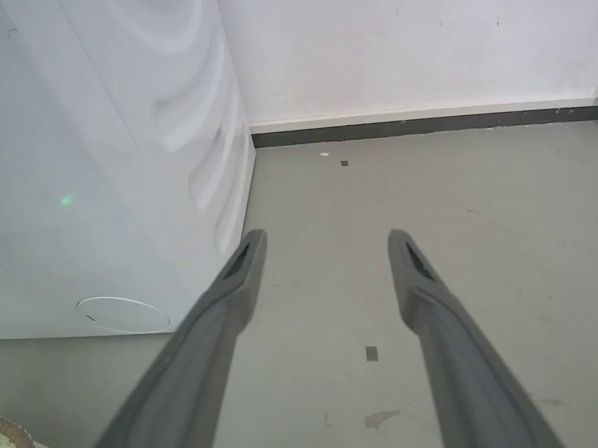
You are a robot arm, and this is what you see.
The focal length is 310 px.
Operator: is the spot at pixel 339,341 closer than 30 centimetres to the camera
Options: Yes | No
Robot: No
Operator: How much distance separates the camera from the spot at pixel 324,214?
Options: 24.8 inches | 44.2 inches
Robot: 24.8 inches
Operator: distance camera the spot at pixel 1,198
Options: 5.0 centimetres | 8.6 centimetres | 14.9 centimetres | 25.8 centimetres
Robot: 25.8 centimetres
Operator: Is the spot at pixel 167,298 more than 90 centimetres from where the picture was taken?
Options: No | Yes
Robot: No
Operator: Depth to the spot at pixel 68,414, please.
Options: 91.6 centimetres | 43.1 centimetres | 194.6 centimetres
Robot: 43.1 centimetres
